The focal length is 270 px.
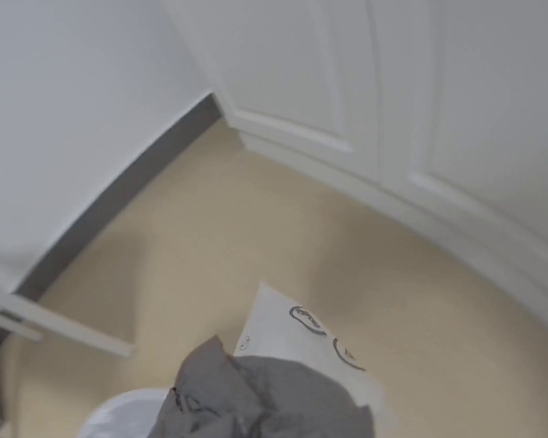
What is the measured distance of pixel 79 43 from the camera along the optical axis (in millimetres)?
487

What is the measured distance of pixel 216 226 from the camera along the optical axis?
2.022ft

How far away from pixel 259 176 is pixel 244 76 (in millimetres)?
246

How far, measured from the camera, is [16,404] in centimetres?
42.3

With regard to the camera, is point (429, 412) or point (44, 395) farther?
point (44, 395)

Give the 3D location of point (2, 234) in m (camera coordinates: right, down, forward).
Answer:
(-0.706, 0.014, 0.493)

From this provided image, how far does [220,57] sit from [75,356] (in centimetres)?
74.7

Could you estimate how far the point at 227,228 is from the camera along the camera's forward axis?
1.985 ft

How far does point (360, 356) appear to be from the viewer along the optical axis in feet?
1.290

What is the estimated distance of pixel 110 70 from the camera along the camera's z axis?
1.873 ft

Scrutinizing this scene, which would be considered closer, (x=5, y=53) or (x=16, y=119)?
(x=5, y=53)

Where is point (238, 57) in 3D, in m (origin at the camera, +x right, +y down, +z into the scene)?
(-0.048, -0.285, 0.453)

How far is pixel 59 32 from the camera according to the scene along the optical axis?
44.1cm

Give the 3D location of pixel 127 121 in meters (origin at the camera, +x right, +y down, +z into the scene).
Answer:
(-0.383, -0.281, 0.662)

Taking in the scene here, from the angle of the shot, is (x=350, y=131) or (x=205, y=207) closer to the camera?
(x=350, y=131)

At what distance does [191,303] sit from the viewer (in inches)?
20.24

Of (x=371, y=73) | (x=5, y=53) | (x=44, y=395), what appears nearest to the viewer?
(x=371, y=73)

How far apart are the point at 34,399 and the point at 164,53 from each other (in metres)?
1.014

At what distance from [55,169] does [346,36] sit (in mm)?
695

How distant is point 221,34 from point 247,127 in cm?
22.5

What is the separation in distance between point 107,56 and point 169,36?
0.181 meters

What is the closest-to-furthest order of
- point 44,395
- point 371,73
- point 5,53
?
1. point 371,73
2. point 5,53
3. point 44,395

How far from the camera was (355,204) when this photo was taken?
1.841 ft
